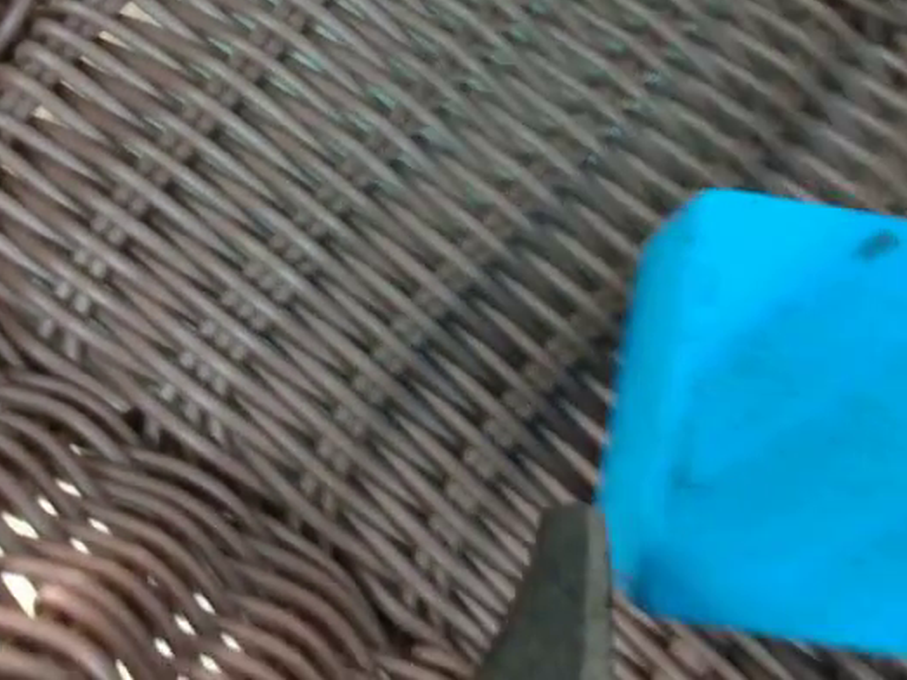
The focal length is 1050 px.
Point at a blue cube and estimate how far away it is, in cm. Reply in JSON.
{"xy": [840, 458], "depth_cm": 11.6}
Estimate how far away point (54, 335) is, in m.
0.16
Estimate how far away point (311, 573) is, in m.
0.15
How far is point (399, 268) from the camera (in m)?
0.17
